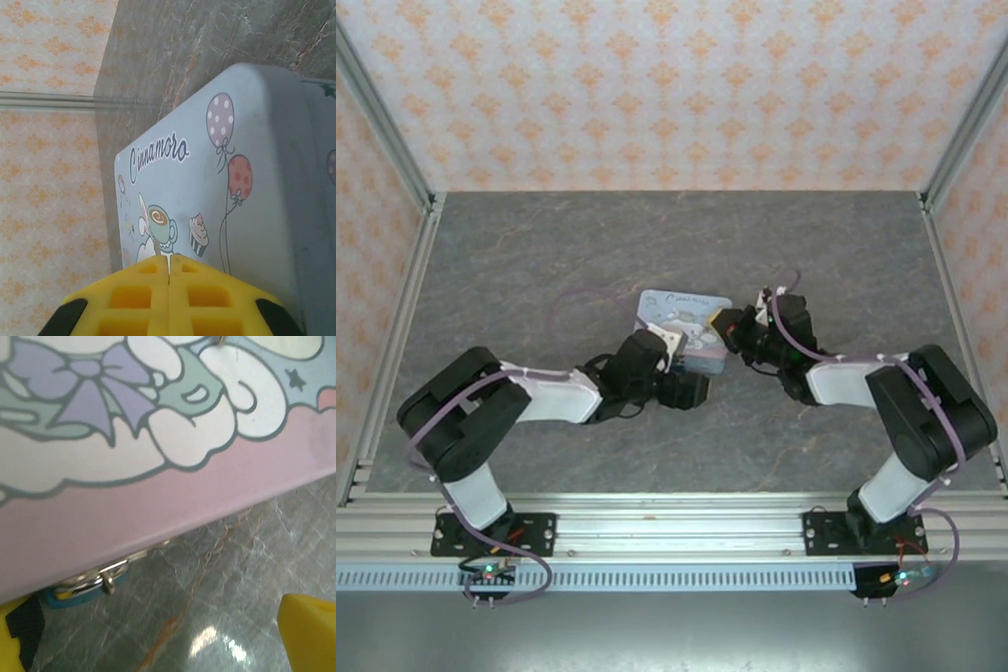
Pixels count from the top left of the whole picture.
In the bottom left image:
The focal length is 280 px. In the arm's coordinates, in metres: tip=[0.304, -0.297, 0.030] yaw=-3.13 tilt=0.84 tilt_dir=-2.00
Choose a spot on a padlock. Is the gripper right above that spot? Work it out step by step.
Padlock: at (71, 593)
Where the gripper would land: (138, 603)
Error right in the picture: about -0.027 m
Error up in the picture: about 0.004 m
Picture right, in the arm's axes = (cos(yaw), sin(yaw)) = (cos(-3.13), sin(-3.13)) = (-1.000, -0.012)
Picture up, in the arm's axes = (-sin(yaw), cos(yaw)) = (0.012, -1.000)
Move = error right * picture right + error up * picture up = -0.027 * (-1.000, -0.012) + 0.004 * (0.012, -1.000) = (0.027, -0.004) m
Goal = tip + move = (0.304, -0.297) + (0.027, -0.004) = (0.331, -0.301) m
Distance to move = sqrt(0.027^2 + (-0.004)^2) = 0.027 m
Lined up (within 0.02 m)? 0.027 >= 0.02, so no
